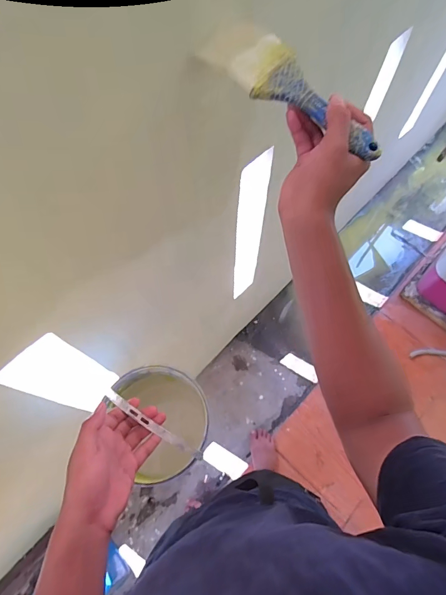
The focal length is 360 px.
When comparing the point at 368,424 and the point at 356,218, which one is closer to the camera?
the point at 368,424

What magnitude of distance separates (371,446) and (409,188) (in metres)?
1.855

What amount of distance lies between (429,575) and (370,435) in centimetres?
19.2

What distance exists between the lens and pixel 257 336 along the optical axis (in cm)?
157.4

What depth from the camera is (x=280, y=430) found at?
144.1cm

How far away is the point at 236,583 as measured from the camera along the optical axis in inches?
9.52

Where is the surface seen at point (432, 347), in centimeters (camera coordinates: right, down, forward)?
(91.4, 22.0, 156.9)

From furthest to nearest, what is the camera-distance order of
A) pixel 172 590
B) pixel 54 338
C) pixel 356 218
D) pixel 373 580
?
pixel 356 218, pixel 54 338, pixel 172 590, pixel 373 580

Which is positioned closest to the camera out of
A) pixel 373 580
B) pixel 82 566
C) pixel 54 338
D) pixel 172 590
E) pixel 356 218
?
pixel 373 580

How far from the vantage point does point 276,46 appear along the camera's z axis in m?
0.380

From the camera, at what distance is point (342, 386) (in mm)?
414

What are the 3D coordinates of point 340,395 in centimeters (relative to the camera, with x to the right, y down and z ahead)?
(13.5, 11.4, 41.6)

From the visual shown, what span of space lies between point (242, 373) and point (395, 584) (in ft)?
4.382

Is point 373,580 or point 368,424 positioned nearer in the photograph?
point 373,580

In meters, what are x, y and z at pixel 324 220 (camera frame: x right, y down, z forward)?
(0.104, -0.079, 0.368)

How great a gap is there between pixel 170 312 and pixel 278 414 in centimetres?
86.9

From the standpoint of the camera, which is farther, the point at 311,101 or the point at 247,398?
the point at 247,398

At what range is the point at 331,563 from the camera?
0.234 m

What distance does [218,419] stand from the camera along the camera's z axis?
1.476 m

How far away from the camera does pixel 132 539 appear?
130.9cm

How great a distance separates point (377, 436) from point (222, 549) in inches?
7.87

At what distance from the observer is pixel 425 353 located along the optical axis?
1518 millimetres

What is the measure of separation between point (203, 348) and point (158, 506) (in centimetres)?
61.4
